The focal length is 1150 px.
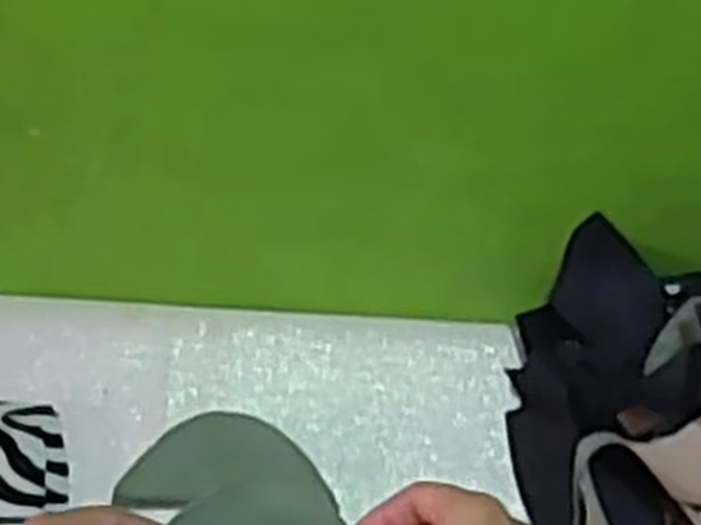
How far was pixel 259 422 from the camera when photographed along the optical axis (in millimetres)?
653

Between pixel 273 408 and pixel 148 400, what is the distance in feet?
0.238

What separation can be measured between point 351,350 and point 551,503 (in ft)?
0.473

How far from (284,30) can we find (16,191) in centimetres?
18.8

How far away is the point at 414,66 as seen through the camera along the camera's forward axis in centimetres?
54.7

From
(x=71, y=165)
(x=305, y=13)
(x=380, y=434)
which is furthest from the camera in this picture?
(x=380, y=434)

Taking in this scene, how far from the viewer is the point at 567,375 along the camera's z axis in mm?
657

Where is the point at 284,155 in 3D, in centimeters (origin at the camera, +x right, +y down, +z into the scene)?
(-3.5, -5.6, 60.2)

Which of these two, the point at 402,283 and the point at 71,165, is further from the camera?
the point at 402,283

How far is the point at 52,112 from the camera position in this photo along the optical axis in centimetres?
56.3

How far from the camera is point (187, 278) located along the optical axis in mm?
686

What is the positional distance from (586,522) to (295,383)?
17.8 centimetres

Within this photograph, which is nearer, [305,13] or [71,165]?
[305,13]

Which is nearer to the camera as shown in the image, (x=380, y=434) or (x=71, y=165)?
(x=71, y=165)

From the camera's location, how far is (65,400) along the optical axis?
0.654m

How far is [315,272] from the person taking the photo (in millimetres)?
690

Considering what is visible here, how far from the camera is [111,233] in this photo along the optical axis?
25.41 inches

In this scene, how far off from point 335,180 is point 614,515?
23.1cm

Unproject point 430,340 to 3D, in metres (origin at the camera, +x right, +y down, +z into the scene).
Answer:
(0.046, 0.046, 0.701)

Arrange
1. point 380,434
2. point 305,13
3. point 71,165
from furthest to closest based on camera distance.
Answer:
point 380,434
point 71,165
point 305,13

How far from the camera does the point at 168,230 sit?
2.117 feet

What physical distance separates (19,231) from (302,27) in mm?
228

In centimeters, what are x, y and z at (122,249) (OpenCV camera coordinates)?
(-13.3, -0.8, 66.2)
